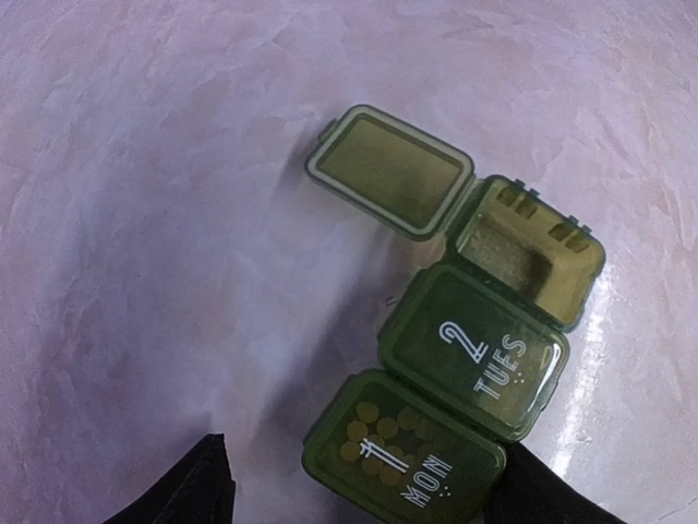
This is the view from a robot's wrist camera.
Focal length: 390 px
Please compare the spot at pixel (43, 162) and the spot at pixel (423, 469) and say which is nearer to the camera.
Answer: Of the spot at pixel (423, 469) and the spot at pixel (43, 162), the one nearer the lens is the spot at pixel (423, 469).
the spot at pixel (133, 437) vs the spot at pixel (119, 75), which is further away
Answer: In terms of distance to the camera, between the spot at pixel (133, 437) and the spot at pixel (119, 75) the larger belongs to the spot at pixel (119, 75).
How far is the spot at pixel (423, 469) to the spot at pixel (461, 311)?
Answer: The 3D distance between the spot at pixel (423, 469) and the spot at pixel (461, 311) comes to 3.6 cm.
